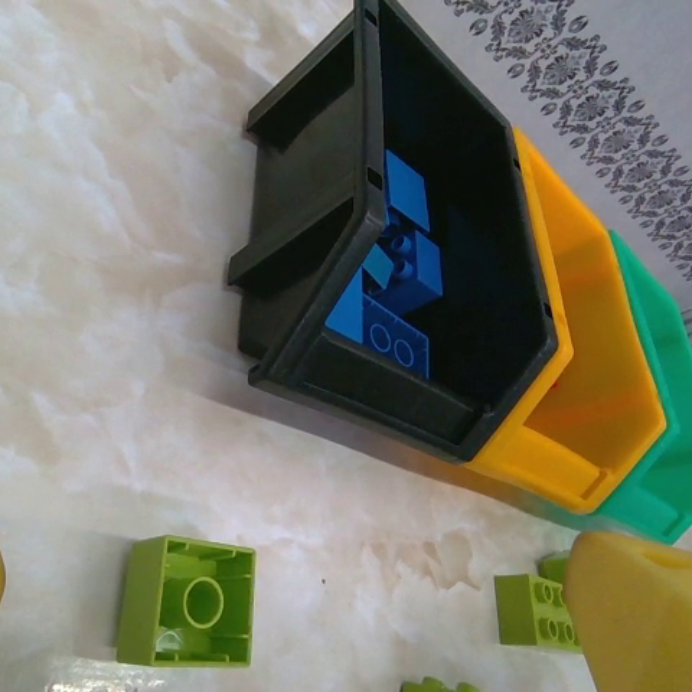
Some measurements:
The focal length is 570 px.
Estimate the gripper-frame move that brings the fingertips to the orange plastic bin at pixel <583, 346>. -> 18.3 cm to the right, 7.7 cm down and 24.3 cm forward.
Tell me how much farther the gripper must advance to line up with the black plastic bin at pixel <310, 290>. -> 10.3 cm.
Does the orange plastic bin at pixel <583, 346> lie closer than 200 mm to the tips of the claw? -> No.
